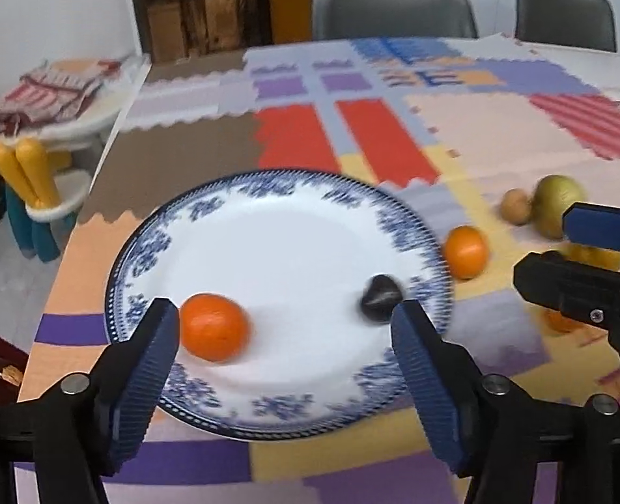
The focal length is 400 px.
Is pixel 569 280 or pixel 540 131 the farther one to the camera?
pixel 540 131

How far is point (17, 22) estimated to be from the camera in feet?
3.592

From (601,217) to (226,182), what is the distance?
26.4 centimetres

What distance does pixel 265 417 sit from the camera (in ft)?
0.601

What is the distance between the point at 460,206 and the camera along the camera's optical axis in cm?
30.9

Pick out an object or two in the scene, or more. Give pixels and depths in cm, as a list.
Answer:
- plate (290,412): 18.6 cm

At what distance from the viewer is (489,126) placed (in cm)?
40.5

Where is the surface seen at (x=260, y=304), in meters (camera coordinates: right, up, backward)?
(-0.030, -0.032, -0.243)

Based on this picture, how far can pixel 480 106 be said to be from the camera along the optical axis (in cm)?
44.2

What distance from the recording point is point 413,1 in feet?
2.177

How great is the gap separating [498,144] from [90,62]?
1.464 metres

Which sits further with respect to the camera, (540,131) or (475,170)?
(540,131)

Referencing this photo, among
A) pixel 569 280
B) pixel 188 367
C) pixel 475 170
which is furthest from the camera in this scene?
pixel 475 170

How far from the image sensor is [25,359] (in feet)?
1.165

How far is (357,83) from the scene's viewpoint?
0.490 m

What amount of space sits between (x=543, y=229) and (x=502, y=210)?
3.8 centimetres

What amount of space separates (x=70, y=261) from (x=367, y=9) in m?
0.677

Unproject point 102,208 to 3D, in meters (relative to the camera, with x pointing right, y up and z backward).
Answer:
(-0.179, 0.034, -0.312)
